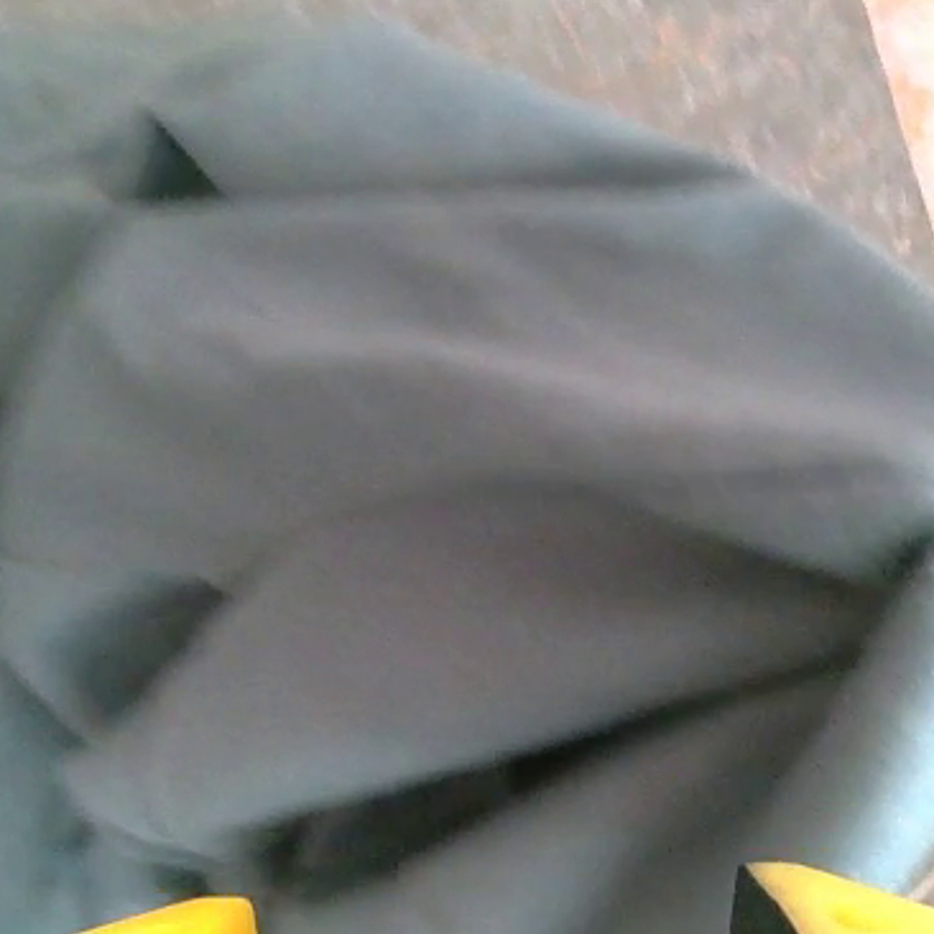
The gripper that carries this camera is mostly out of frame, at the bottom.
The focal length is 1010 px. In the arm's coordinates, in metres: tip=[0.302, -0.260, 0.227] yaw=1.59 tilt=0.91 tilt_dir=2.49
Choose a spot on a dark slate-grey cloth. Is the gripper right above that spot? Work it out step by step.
Dark slate-grey cloth: at (315, 470)
Where the gripper would land: (31, 834)
Gap right in the image: about 0.015 m
Gap up in the image: about 0.063 m
Image right, in the arm's axes = (cos(yaw), sin(yaw)) = (cos(1.59), sin(1.59)) = (-0.019, 1.000)
Image up, in the arm's axes = (-sin(yaw), cos(yaw)) = (-1.000, -0.019)
Move = gap right * image right + gap up * image up = 0.015 * (-0.019, 1.000) + 0.063 * (-1.000, -0.019) = (-0.063, 0.014) m
Target = tip + move = (0.302, -0.260) + (-0.063, 0.014) = (0.239, -0.246) m
Distance to move = sqrt((-0.063)^2 + 0.014^2) = 0.065 m
Lined up (within 0.02 m)? 0.065 >= 0.02, so no
